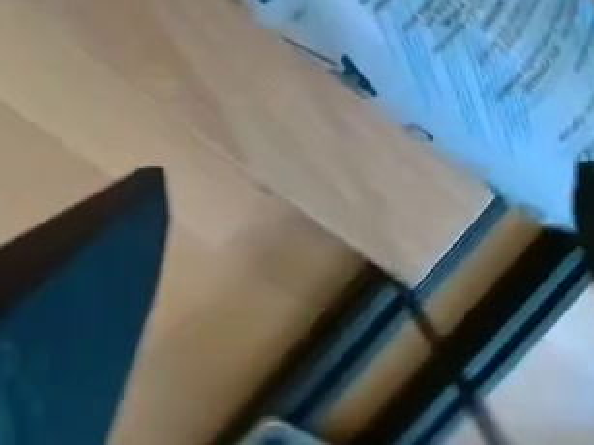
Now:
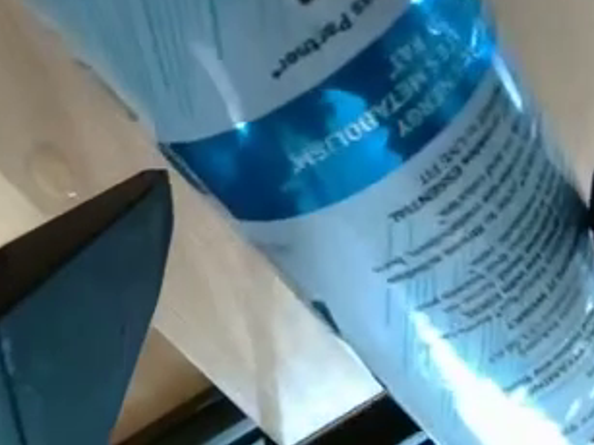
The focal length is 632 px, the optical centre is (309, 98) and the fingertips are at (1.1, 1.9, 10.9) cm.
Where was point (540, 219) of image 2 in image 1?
out of view
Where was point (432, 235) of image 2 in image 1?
out of view
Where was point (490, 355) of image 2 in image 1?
[477, 57]
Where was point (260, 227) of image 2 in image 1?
[277, 1]
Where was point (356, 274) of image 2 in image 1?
[351, 13]
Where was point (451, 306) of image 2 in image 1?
[429, 20]
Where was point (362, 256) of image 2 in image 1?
out of view
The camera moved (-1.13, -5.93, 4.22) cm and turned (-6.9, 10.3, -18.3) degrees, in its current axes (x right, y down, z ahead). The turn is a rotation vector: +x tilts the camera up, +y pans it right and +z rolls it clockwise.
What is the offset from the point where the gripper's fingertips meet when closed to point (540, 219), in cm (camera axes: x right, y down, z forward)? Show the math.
Match in image 1: out of view, so can't triangulate
Depth by eye ~ 9.9 cm
Right of the camera = (x - centre x) * depth / focal length = (540 - 309) * 9.9 / 632 = 3.6 cm
Down from the camera = (y - centre y) * depth / focal length = (219 - 98) * 9.9 / 632 = 1.9 cm
Offset = (right, down, depth) - fingertips = (3.6, 1.9, 9.9) - (1.1, 1.9, 10.9) = (2.5, 0.0, -1.0) cm
Between the fingers? maybe
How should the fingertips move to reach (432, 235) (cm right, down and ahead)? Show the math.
Match in image 1: out of view, so can't triangulate
Depth by eye ~ 9.2 cm
Right of the camera = (x - centre x) * depth / focal length = (432 - 309) * 9.2 / 632 = 1.8 cm
Down from the camera = (y - centre y) * depth / focal length = (235 - 98) * 9.2 / 632 = 2.0 cm
Offset = (right, down, depth) - fingertips = (1.8, 2.0, 9.2) - (1.1, 1.9, 10.9) = (0.7, 0.1, -1.7) cm
Between the fingers? yes
